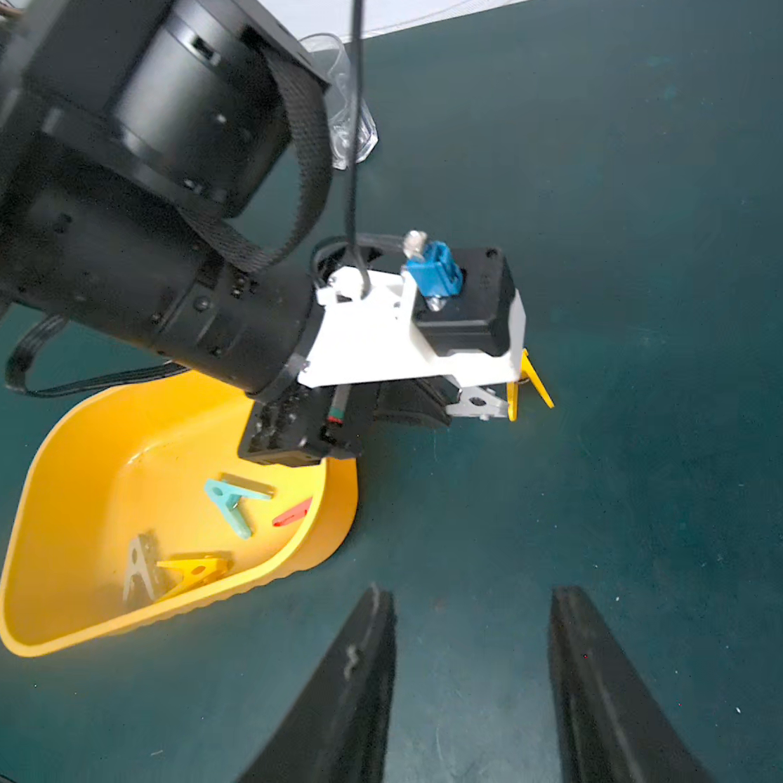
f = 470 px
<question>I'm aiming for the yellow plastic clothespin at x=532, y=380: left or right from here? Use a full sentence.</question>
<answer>The lateral correction needed for the yellow plastic clothespin at x=532, y=380 is to the right.</answer>
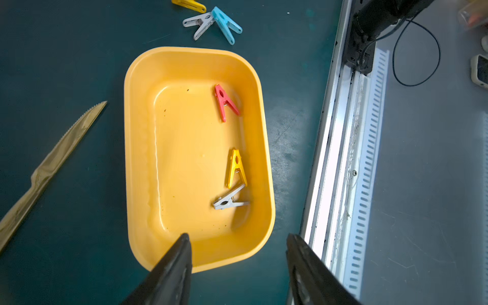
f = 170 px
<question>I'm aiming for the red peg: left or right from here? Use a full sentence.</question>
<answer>The lateral correction needed for the red peg is to the left.</answer>
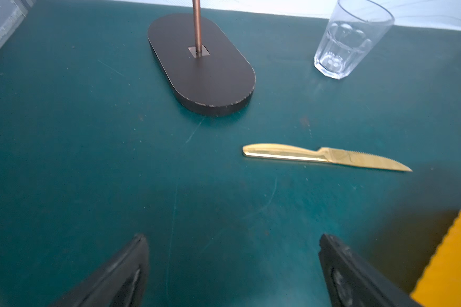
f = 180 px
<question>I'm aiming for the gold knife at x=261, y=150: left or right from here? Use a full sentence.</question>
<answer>The lateral correction needed for the gold knife is to the right.</answer>
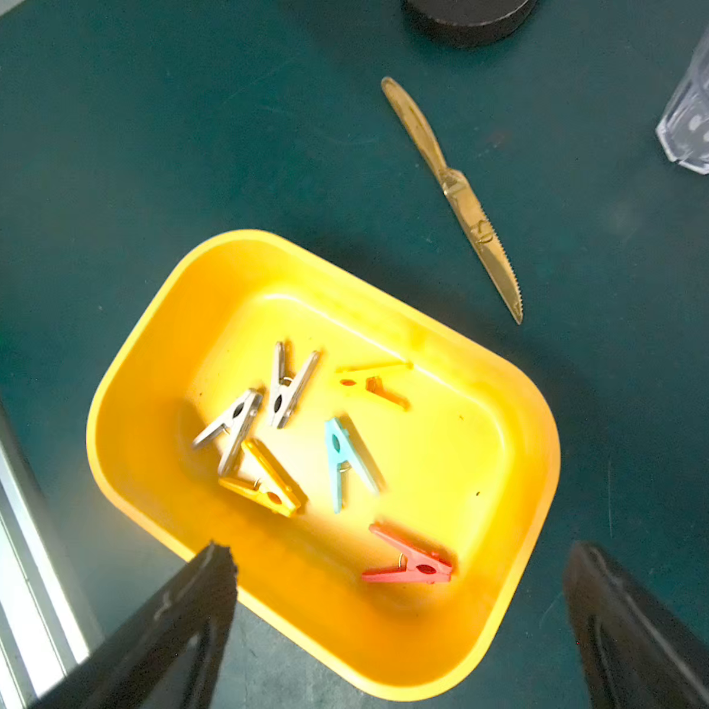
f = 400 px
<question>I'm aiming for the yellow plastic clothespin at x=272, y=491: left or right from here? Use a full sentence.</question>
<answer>The lateral correction needed for the yellow plastic clothespin at x=272, y=491 is to the left.</answer>
